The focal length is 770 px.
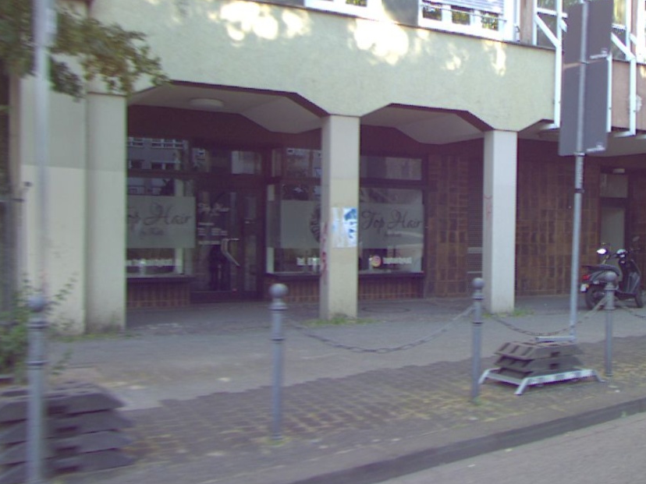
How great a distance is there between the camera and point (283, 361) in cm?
822

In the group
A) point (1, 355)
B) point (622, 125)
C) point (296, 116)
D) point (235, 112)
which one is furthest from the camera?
point (622, 125)

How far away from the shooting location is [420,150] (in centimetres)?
1535

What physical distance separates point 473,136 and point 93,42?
10.8 meters

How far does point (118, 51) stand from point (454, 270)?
393 inches

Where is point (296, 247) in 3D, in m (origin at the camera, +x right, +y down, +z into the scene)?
(-0.52, 0.11, 16.34)

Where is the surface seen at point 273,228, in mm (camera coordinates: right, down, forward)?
(-906, -244, 14684)

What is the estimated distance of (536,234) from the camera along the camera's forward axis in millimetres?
16694

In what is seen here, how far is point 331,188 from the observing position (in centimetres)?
1188

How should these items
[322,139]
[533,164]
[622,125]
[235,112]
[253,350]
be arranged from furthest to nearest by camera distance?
1. [533,164]
2. [622,125]
3. [235,112]
4. [322,139]
5. [253,350]

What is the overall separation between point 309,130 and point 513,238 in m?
5.18

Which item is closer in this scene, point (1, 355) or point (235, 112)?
point (1, 355)

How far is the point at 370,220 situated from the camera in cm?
1492

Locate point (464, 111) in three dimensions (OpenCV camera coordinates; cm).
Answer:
(243, -216, 1312)

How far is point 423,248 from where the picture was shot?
1569 cm

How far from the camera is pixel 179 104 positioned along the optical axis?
13257mm

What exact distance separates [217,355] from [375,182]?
6.92 m

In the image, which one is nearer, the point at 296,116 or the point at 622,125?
the point at 296,116

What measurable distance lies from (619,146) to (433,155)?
4.34 metres

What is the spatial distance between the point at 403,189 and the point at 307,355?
818 centimetres

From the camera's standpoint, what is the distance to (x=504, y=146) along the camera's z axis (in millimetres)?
13270

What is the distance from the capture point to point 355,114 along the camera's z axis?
46.5 ft

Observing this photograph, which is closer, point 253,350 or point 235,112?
point 253,350
